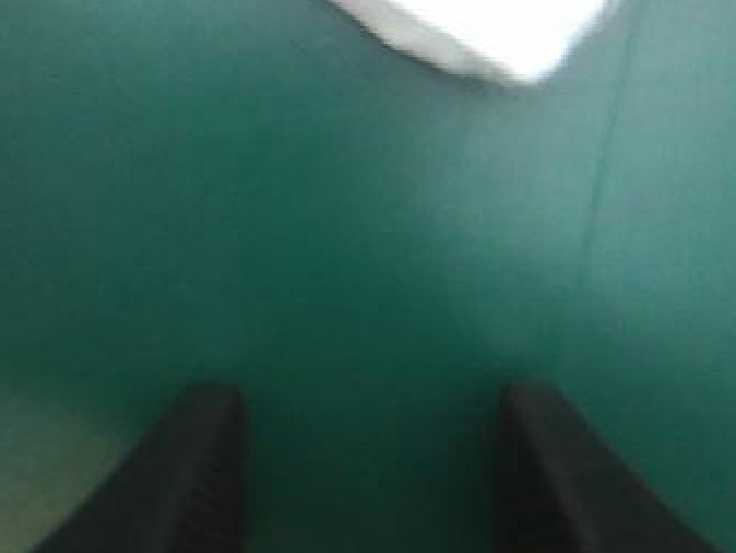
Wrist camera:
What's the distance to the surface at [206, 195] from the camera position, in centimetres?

About 12.1 centimetres

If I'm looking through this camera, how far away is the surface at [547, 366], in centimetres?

About 12.8 centimetres

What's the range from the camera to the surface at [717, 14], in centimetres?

About 12.2 centimetres

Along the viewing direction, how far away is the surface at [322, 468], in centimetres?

About 12.8 centimetres

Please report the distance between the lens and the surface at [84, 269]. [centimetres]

About 12.1 centimetres

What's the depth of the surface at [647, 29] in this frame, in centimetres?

About 12.3 centimetres

